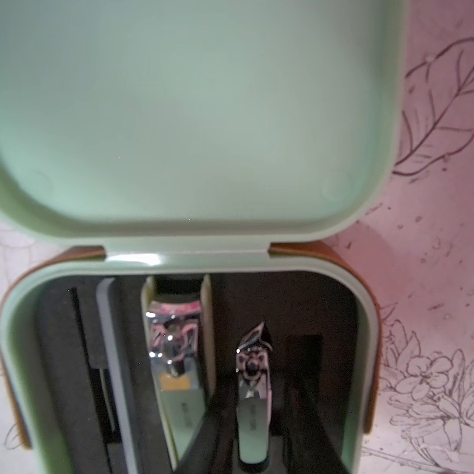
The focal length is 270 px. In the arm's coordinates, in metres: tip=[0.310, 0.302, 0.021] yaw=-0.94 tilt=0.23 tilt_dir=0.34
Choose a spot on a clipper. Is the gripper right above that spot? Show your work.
Clipper: at (252, 366)
Where the gripper would land: (260, 368)
Error right in the image: about -0.004 m
Error up in the image: about 0.014 m
Image right, in the arm's axes = (cos(yaw), sin(yaw)) = (cos(-0.94), sin(-0.94)) = (0.590, -0.808)
Image up, in the arm's axes = (-sin(yaw), cos(yaw)) = (0.808, 0.590)
Move = error right * image right + error up * image up = -0.004 * (0.590, -0.808) + 0.014 * (0.808, 0.590) = (0.009, 0.011) m
Target = tip + move = (0.310, 0.302) + (0.009, 0.011) = (0.319, 0.313) m
Length of the move = sqrt(0.009^2 + 0.011^2) = 0.014 m
Lined up (within 0.02 m)? 0.014 < 0.02, so yes
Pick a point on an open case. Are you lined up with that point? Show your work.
Open case: at (370, 353)
Where the gripper would land: (260, 368)
Error right in the image: about 0.031 m
Error up in the image: about 0.021 m
Image right, in the arm's axes = (cos(yaw), sin(yaw)) = (cos(-0.94), sin(-0.94)) = (0.590, -0.808)
Image up, in the arm's axes = (-sin(yaw), cos(yaw)) = (0.808, 0.590)
Move = error right * image right + error up * image up = 0.031 * (0.590, -0.808) + 0.021 * (0.808, 0.590) = (0.035, -0.013) m
Target = tip + move = (0.310, 0.302) + (0.035, -0.013) = (0.345, 0.289) m
Length of the move = sqrt(0.035^2 + (-0.013)^2) = 0.037 m
Lined up (within 0.02 m)? 0.037 >= 0.02, so no
